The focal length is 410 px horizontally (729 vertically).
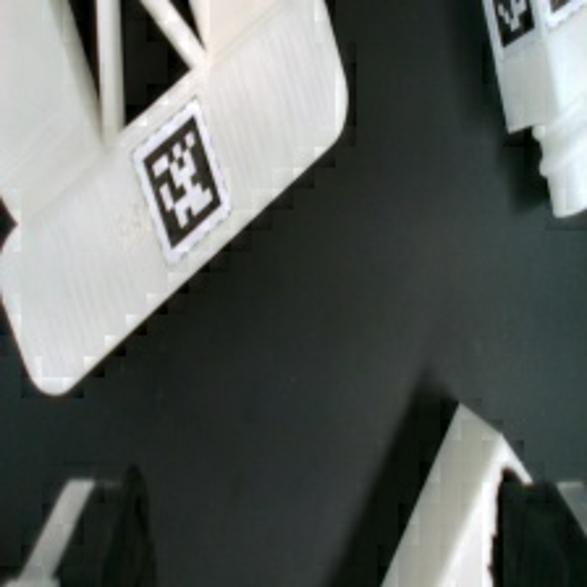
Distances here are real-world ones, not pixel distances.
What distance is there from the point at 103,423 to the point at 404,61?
15.0 centimetres

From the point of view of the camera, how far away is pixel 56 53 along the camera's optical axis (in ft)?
0.426

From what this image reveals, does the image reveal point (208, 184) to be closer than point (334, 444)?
Yes

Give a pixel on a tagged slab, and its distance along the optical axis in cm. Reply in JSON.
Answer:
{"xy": [171, 184], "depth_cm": 14.6}

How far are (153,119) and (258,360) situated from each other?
0.067m

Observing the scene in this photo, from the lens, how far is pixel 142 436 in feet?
0.552

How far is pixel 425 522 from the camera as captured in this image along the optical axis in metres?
0.178

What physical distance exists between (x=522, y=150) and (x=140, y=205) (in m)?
0.164

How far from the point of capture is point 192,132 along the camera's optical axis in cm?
14.6

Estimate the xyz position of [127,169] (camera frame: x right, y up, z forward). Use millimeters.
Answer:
(-59, 23, 143)

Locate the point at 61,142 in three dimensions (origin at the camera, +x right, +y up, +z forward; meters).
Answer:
(-0.076, 0.026, 0.133)

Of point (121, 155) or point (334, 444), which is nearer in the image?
point (121, 155)

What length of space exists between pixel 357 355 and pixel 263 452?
0.154 ft

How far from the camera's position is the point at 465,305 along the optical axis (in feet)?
0.614

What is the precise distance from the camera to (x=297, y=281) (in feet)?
0.574

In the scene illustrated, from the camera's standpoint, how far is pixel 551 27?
0.162m

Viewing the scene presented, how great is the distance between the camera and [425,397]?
0.610 feet
